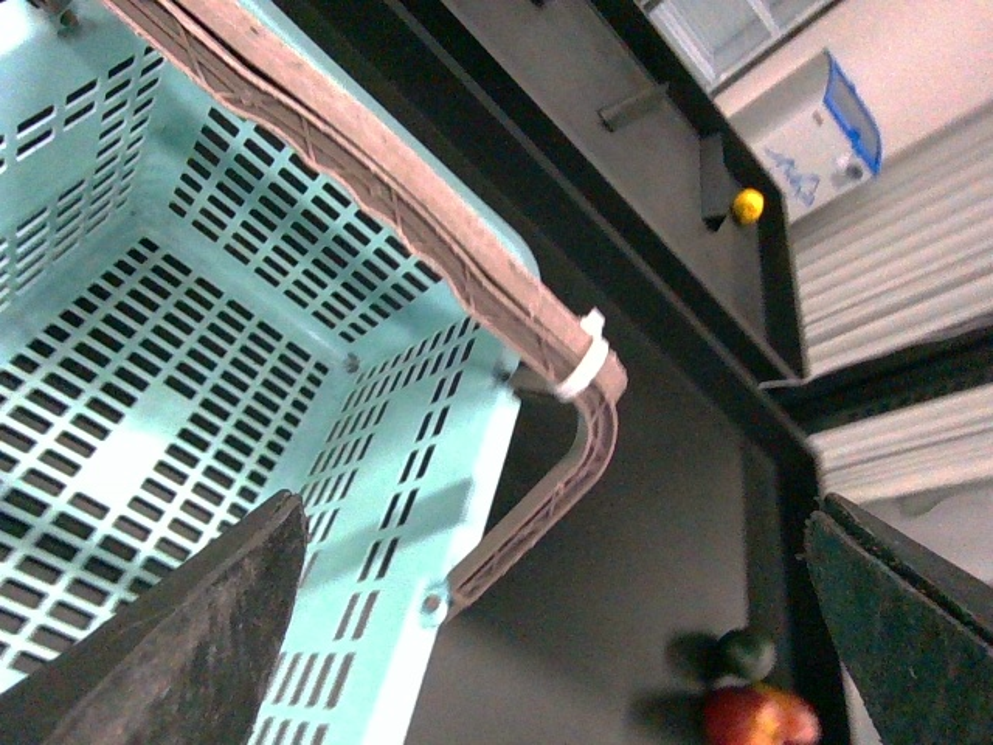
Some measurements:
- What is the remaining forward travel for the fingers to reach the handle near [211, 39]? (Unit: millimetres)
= 100
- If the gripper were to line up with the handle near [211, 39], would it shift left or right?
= left
